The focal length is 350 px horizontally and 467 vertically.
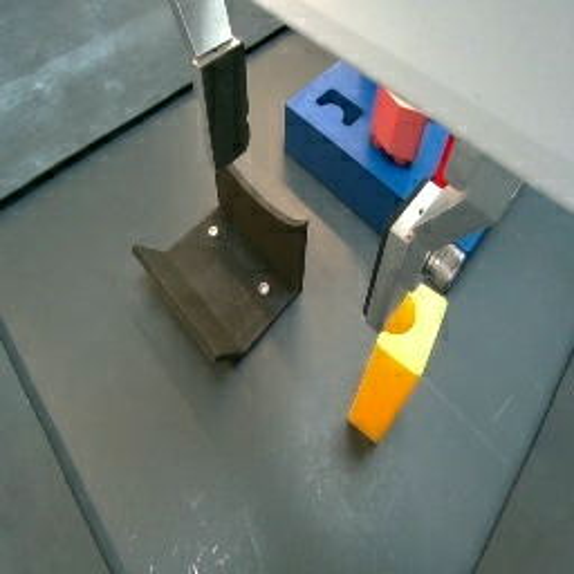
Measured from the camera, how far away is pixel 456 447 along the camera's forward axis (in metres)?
0.281

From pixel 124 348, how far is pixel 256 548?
17.2 cm

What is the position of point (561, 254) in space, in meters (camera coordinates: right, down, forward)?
(0.301, -0.026, 0.371)

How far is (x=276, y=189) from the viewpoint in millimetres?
407

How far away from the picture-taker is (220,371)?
1.010ft

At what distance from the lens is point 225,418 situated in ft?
0.950

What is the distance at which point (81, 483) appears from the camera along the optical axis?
0.266m

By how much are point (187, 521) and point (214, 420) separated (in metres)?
0.059

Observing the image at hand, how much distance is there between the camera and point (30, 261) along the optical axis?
357 mm

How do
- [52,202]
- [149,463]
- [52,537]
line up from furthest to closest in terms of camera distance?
[52,202] > [149,463] > [52,537]

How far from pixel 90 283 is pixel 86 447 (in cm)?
12.5

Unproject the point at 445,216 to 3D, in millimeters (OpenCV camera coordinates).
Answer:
(46, -15, 97)

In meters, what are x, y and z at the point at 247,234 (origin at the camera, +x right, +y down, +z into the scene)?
(-0.034, -0.041, 0.360)

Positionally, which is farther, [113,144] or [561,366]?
[113,144]

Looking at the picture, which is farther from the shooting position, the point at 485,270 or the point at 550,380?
the point at 485,270

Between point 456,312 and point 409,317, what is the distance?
0.450 ft

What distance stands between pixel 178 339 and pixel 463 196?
0.900ft

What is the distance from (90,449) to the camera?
0.908 ft

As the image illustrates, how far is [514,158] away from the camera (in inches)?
2.49

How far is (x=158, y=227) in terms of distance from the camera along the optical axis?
379mm

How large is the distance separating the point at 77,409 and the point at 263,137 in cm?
30.8

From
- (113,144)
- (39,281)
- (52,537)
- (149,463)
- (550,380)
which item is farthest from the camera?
(113,144)

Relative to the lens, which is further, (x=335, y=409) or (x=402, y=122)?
(x=402, y=122)
